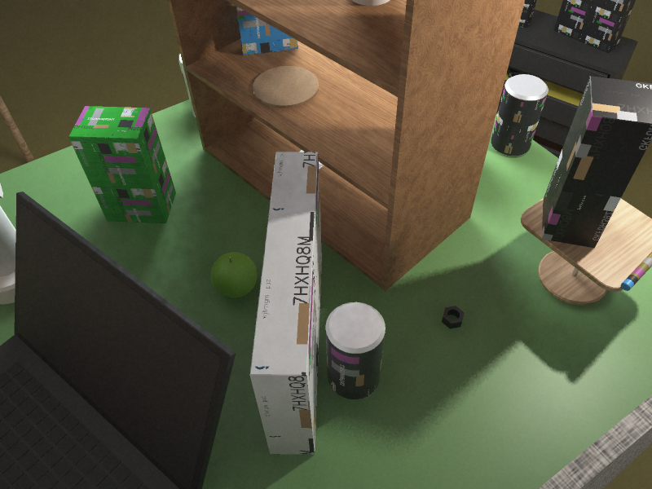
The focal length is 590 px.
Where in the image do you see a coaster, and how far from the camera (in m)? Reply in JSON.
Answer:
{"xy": [285, 86], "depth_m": 0.844}

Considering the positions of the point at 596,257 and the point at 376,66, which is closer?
the point at 376,66

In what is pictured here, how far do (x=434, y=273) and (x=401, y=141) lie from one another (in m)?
0.281

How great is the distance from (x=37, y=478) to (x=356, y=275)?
46.3 cm

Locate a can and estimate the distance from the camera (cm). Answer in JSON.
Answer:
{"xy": [518, 114], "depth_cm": 92.5}

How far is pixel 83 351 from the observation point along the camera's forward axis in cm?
68.8

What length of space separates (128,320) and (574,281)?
0.588 meters

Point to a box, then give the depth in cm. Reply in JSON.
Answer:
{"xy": [597, 160], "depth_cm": 63.0}

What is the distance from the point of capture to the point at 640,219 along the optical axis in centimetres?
75.8

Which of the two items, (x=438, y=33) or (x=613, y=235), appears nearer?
(x=438, y=33)

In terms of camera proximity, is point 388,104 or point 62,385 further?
point 388,104

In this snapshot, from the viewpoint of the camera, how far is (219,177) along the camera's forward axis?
38.50 inches

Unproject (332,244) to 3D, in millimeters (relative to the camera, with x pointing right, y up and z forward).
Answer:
(9, -1, 870)

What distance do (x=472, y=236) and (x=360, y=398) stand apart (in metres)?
0.314

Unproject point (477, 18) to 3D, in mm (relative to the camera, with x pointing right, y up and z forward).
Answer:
(152, 226, 589)

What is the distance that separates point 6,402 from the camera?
28.21 inches

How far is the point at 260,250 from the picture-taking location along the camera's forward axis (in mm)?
876

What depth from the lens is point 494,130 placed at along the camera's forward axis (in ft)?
3.249

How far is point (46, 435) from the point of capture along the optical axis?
27.16 inches

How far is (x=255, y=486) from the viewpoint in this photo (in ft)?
2.164
